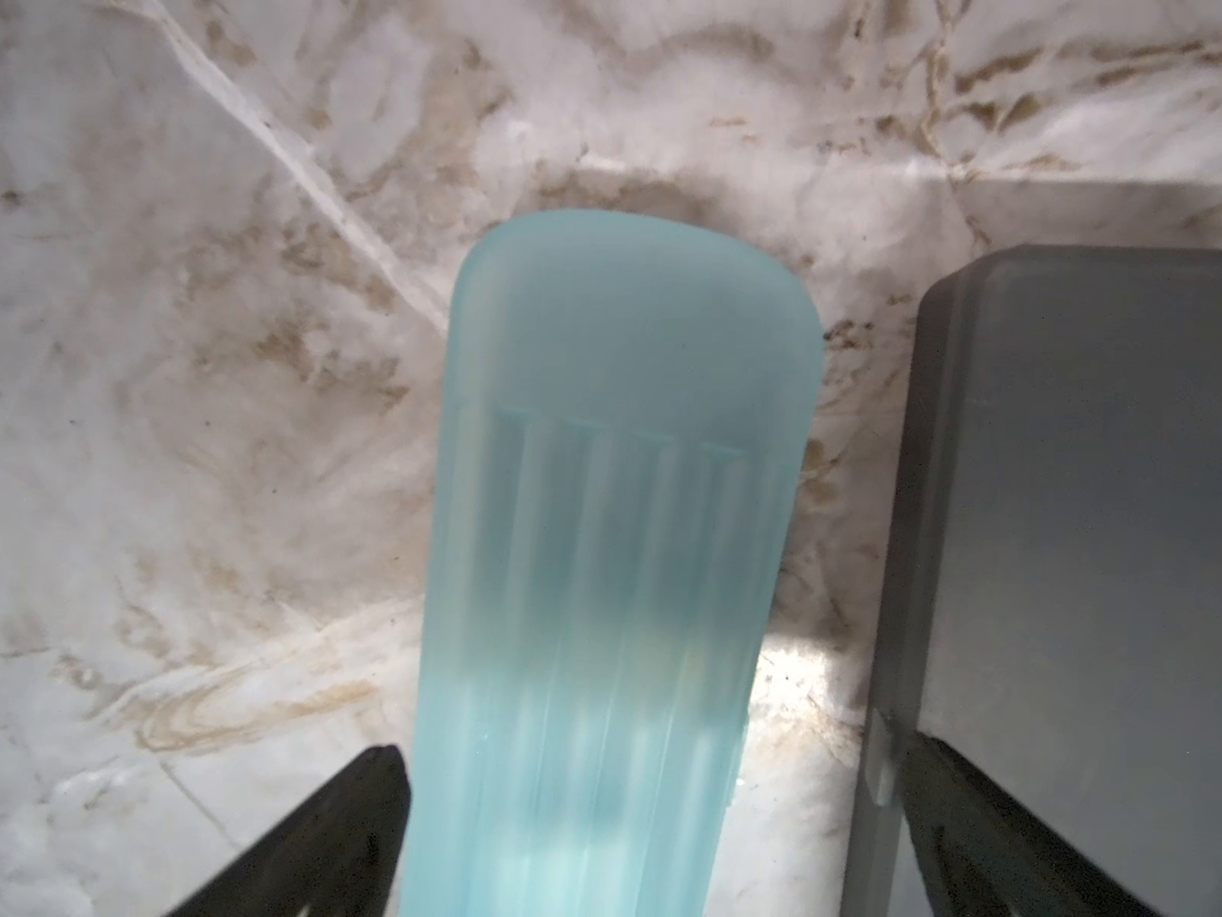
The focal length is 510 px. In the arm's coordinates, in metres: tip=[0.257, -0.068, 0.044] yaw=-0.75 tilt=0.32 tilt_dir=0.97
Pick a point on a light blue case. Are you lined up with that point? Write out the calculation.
Light blue case: pixel (619, 689)
Where the gripper would land: (659, 700)
Offset right in the picture ≈ -0.009 m
Offset up in the picture ≈ 0.002 m
Picture right, in the arm's axes = (cos(yaw), sin(yaw)) = (cos(-0.75), sin(-0.75)) = (0.732, -0.682)
Picture up, in the arm's axes = (-sin(yaw), cos(yaw)) = (0.682, 0.732)
Move = offset right * picture right + offset up * picture up = -0.009 * (0.732, -0.682) + 0.002 * (0.682, 0.732) = (-0.005, 0.008) m
Target = tip + move = (0.257, -0.068) + (-0.005, 0.008) = (0.252, -0.060) m
Distance to move = sqrt((-0.005)^2 + 0.008^2) = 0.009 m
Lined up (within 0.02 m)? 0.009 < 0.02, so yes
